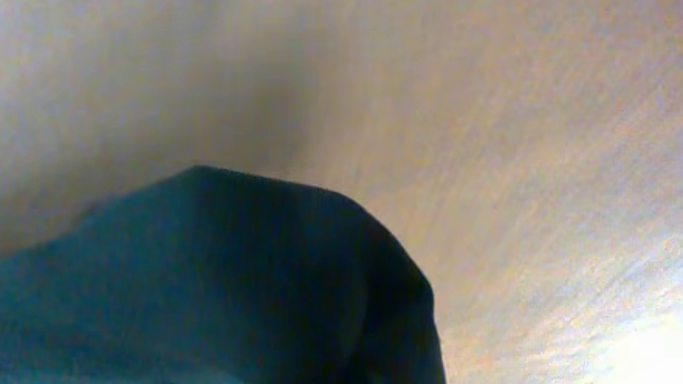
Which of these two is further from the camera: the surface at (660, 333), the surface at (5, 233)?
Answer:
The surface at (5, 233)
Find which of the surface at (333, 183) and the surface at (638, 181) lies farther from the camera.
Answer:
The surface at (333, 183)
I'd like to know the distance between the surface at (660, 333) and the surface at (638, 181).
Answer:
~55 mm
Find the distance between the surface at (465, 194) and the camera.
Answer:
~209 mm
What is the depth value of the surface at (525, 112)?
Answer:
~204 mm
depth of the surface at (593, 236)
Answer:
~195 mm
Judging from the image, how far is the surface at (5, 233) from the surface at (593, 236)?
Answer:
~305 mm
